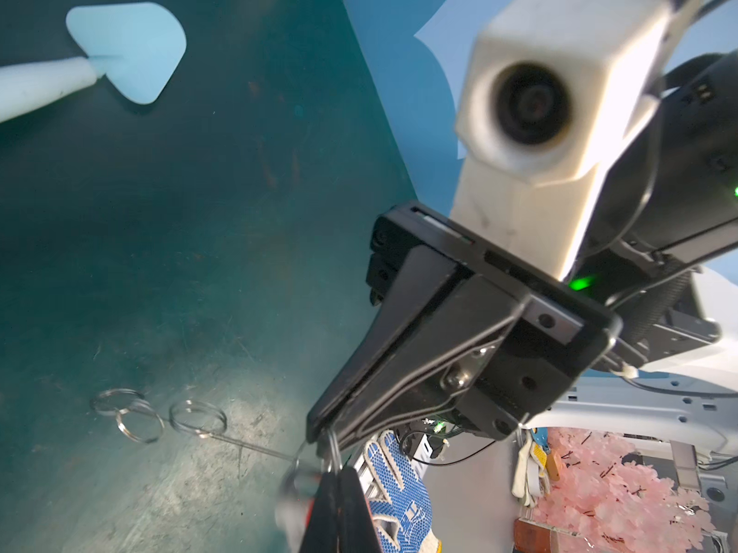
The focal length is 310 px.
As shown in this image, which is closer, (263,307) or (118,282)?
(118,282)

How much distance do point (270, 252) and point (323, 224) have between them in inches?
3.81

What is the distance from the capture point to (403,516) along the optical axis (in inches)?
15.85

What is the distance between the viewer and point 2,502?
0.507ft

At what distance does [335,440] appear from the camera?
0.349 feet

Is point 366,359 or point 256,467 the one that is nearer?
point 366,359

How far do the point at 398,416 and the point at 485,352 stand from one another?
0.040 m

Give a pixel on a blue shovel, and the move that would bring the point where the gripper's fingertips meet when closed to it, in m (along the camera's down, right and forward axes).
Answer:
(126, 48), offset (-0.240, -0.197, 0.172)

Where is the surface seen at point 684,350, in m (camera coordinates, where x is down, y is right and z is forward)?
(0.045, 0.198, 0.216)

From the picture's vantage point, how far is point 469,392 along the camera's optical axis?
0.142 meters

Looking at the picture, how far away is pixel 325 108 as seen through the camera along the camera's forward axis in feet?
1.562

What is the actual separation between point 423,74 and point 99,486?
0.672 metres

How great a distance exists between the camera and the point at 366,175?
1.710 feet

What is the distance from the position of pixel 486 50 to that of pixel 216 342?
28.1 cm

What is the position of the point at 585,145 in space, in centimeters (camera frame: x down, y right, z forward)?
(-2.8, 5.0, 8.1)

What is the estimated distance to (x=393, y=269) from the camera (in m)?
0.160

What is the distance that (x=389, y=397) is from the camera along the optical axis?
0.111 meters

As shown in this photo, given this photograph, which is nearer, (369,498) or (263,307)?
(263,307)
